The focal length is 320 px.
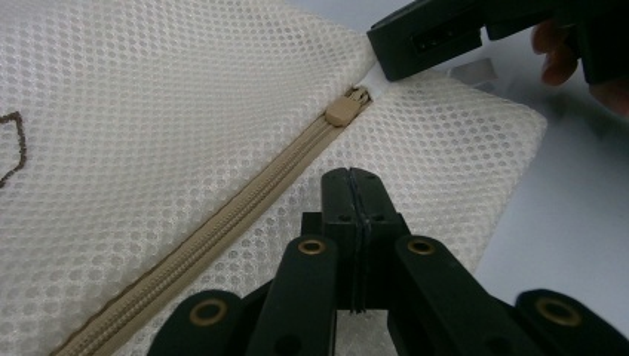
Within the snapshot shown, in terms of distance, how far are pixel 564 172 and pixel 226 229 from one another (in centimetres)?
13.2

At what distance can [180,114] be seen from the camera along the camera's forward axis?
0.120m

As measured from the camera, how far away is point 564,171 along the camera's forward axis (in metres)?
0.128

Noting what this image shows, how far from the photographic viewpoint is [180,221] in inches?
3.67

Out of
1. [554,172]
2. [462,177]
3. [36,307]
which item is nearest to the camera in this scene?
[36,307]

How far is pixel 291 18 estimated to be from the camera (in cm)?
14.7

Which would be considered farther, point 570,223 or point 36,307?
point 570,223

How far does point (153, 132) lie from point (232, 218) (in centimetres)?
4.5

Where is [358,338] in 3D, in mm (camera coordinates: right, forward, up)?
(11, 79, -40)

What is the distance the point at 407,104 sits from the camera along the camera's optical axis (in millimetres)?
120

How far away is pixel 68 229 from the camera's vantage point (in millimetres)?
92

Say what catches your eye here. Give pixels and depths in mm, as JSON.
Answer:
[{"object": "tan zipper", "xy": [223, 223], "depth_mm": 98}]

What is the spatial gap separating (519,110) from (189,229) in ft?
0.413

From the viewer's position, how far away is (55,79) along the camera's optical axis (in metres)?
0.118

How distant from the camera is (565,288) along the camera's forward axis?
0.336 ft

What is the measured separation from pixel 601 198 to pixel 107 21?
0.207 m

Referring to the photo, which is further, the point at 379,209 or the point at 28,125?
the point at 28,125

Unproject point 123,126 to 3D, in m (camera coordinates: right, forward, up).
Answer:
(-0.068, 0.114, 0.018)
